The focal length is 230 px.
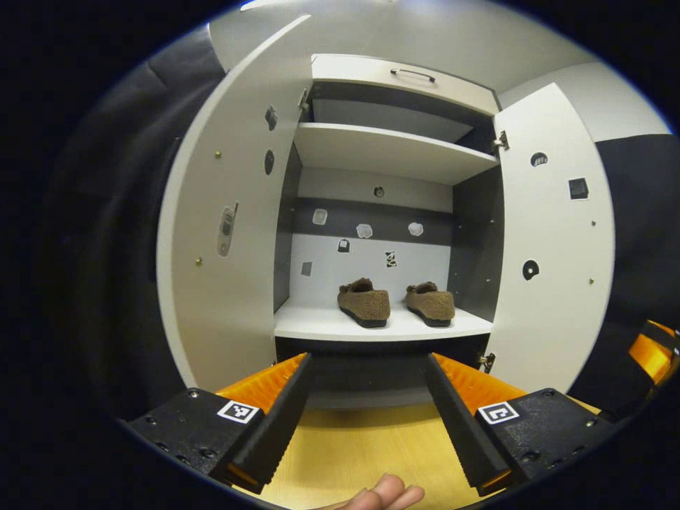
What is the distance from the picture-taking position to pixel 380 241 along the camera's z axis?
648 millimetres

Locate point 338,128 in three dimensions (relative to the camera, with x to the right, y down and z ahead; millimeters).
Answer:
(-11, -294, 399)

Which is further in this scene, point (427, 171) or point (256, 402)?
point (427, 171)

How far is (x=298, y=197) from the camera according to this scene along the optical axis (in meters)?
0.635

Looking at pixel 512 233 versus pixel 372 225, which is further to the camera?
pixel 372 225

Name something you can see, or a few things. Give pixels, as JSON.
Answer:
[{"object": "shoe cabinet", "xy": [406, 78]}, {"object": "wooden floor", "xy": [350, 453]}]

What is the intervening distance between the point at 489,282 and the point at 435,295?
16.1cm

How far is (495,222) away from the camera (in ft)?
1.404

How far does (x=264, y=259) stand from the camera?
32.0cm

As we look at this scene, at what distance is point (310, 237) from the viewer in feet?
2.111

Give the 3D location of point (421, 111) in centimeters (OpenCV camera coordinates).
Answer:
(20.2, -44.7, 46.9)

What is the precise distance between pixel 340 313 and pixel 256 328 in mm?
272

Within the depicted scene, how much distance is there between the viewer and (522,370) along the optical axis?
0.842 feet

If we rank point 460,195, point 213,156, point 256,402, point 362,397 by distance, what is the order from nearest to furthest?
point 256,402
point 213,156
point 362,397
point 460,195

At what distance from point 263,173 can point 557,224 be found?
0.456 metres

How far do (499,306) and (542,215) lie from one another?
233 mm

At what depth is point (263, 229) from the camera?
30.5 centimetres

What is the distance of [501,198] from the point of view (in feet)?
1.312
